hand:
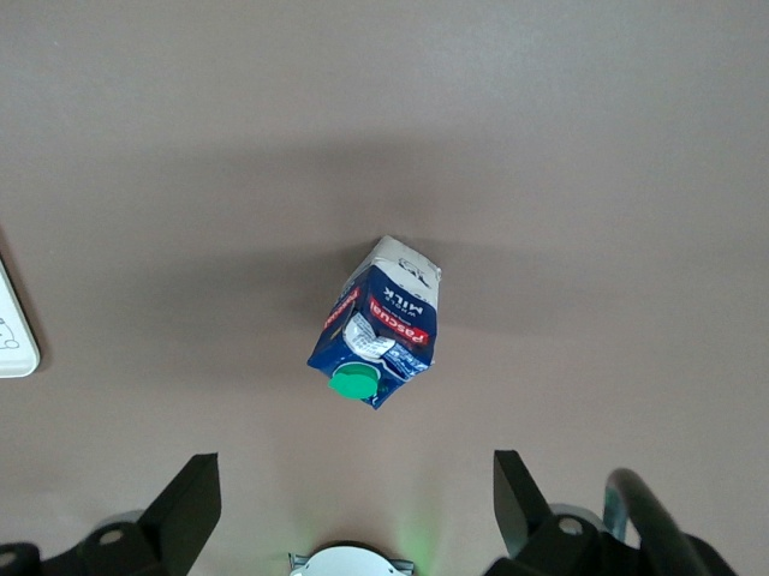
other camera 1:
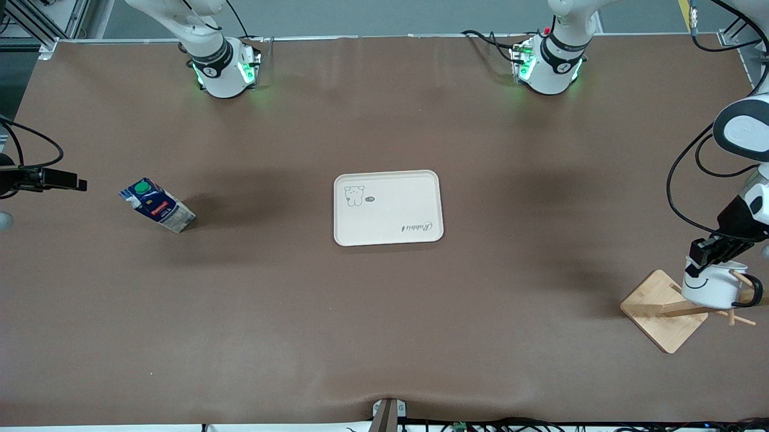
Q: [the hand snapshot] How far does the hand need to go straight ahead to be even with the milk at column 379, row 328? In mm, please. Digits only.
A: 165
